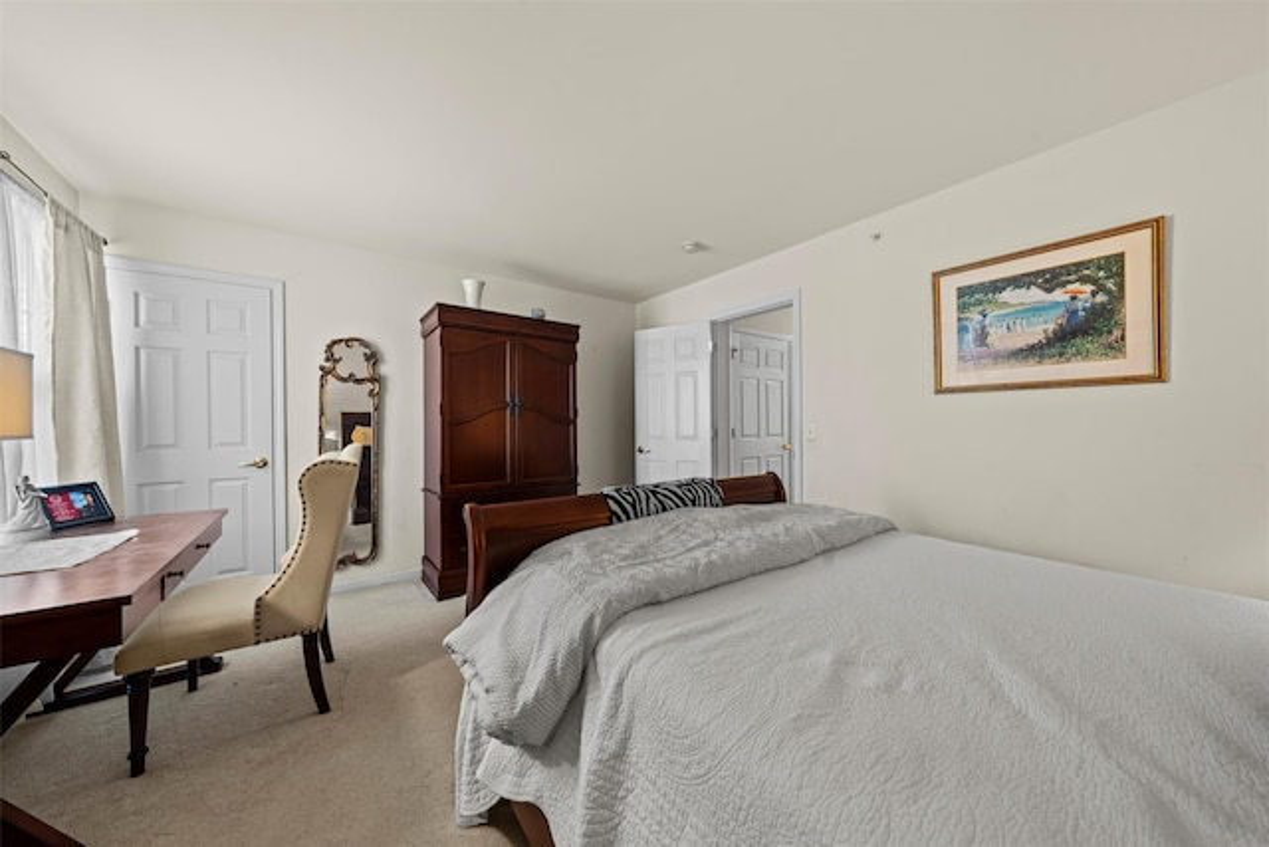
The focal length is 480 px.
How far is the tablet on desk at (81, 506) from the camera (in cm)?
192.1
